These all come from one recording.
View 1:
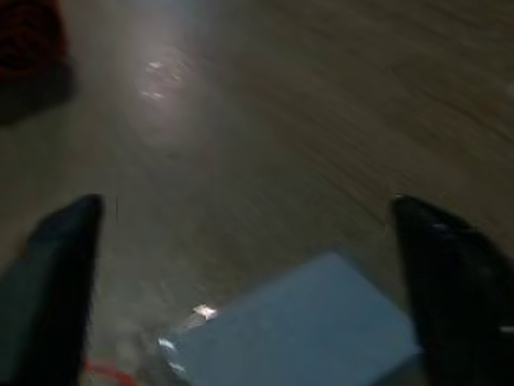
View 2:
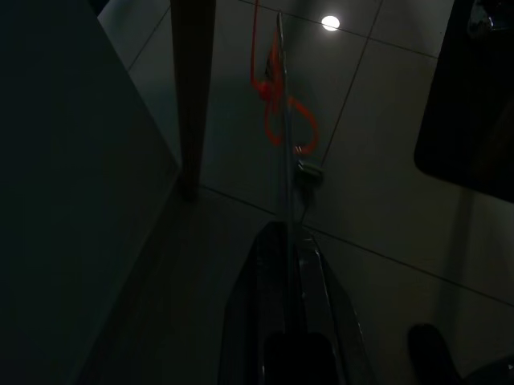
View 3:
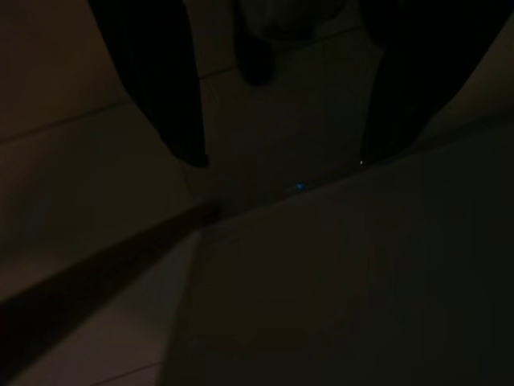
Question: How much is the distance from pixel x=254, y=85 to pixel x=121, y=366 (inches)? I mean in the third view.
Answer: about 28.1 inches

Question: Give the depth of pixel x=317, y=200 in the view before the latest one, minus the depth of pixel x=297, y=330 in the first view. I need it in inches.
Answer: 22.1 inches

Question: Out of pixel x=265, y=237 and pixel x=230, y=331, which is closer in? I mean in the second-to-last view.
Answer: pixel x=230, y=331

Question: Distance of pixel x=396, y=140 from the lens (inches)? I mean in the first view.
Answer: about 11.3 inches

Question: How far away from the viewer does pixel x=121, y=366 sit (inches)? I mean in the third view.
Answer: about 29.7 inches

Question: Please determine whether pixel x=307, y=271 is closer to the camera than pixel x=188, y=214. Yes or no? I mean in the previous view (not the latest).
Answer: yes

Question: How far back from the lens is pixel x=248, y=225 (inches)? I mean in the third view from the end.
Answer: about 9.7 inches

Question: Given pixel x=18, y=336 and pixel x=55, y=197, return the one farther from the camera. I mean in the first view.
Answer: pixel x=55, y=197

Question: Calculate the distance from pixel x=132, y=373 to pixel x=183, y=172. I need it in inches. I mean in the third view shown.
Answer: about 20.0 inches

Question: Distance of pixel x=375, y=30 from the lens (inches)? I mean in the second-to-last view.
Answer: about 35.1 inches

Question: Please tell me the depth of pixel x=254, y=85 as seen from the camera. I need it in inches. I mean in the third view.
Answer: about 24.8 inches

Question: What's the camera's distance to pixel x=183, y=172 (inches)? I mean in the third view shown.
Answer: about 26.1 inches

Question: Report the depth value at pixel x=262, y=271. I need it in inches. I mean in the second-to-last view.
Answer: about 3.0 inches

